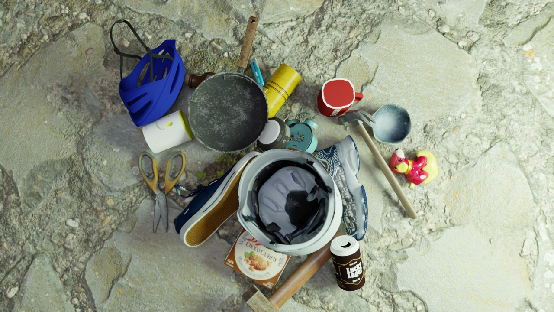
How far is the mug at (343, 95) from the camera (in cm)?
104.2
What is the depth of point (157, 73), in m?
0.910
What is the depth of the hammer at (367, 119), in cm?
103.4
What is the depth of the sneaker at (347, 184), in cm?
103.0
